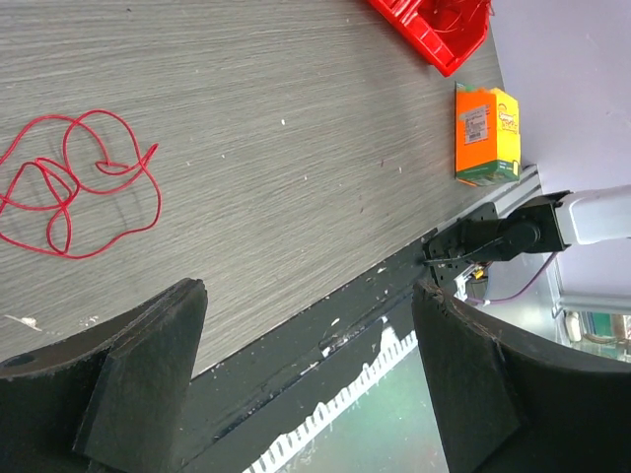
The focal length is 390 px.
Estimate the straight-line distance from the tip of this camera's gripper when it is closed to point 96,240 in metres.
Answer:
0.215

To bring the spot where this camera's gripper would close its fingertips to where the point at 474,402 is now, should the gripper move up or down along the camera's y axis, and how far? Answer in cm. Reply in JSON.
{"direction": "down", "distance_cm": 2.1}

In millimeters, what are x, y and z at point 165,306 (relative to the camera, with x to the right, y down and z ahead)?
(-42, 19, 108)

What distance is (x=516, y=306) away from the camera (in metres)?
0.688

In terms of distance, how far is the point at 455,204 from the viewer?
0.588 m

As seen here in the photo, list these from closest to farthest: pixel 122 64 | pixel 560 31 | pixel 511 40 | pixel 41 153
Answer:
1. pixel 41 153
2. pixel 122 64
3. pixel 560 31
4. pixel 511 40

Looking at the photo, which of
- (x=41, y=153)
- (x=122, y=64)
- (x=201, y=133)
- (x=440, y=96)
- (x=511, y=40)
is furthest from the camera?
(x=511, y=40)

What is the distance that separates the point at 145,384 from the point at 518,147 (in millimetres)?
620

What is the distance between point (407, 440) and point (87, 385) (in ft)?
1.672

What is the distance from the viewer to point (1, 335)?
0.253 meters

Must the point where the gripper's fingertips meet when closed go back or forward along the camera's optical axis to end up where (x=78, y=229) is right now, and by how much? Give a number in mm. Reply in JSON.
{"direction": "forward", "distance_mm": 133}

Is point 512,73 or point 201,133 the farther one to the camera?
point 512,73

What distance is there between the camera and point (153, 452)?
0.099 m

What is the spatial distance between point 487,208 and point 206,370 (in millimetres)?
508

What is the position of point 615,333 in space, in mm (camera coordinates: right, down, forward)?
(648, 206, 828)

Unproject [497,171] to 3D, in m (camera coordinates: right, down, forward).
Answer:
(0.257, -0.095, 0.546)

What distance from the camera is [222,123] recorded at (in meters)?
0.357

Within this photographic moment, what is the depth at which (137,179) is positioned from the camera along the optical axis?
0.309m

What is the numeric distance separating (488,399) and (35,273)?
29.5 cm

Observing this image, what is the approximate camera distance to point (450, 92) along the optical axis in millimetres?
593

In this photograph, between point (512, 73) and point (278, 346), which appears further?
point (512, 73)

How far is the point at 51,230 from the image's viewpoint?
0.894 feet

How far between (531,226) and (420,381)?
24.6cm

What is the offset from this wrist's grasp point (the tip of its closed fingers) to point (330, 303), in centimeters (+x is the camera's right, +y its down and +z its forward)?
(1.9, 5.3, 27.9)

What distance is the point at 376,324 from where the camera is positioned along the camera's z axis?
46.6 cm

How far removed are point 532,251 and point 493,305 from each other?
0.172 metres

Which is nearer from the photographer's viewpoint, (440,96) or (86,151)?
(86,151)
